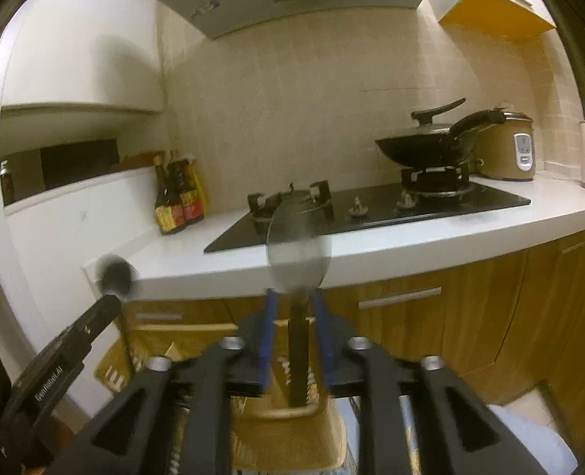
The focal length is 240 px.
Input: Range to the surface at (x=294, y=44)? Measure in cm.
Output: 71.7 cm
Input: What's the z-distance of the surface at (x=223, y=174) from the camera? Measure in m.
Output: 0.932 m
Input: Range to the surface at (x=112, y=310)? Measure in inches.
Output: 5.5 in
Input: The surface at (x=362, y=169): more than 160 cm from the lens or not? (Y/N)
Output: N
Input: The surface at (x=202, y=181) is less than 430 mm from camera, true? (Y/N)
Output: N
